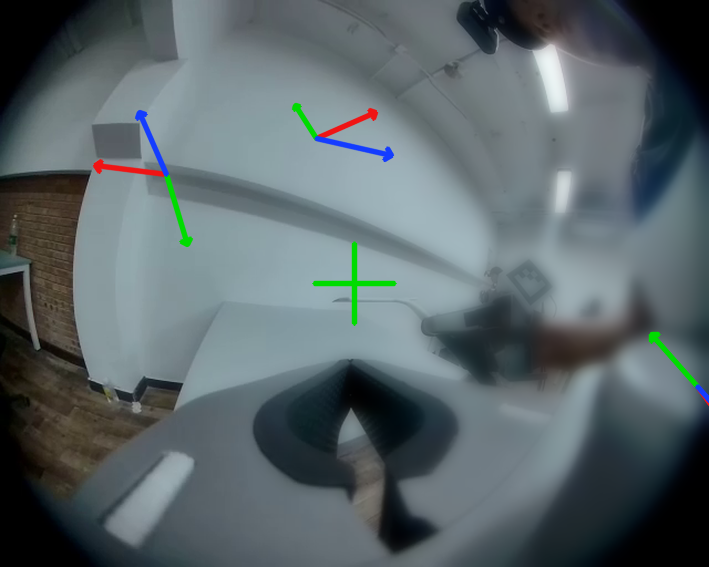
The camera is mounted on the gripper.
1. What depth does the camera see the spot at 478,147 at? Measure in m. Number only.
1.7
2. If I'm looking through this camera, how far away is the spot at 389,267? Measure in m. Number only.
1.6
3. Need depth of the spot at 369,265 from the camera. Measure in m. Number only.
1.5
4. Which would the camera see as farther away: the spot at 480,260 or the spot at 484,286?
spot at 484,286
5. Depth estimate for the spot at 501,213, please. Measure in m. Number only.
3.0
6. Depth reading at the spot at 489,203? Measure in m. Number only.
2.9
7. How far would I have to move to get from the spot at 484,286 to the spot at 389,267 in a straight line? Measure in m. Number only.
3.4
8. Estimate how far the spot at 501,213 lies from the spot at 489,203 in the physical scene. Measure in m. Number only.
0.6
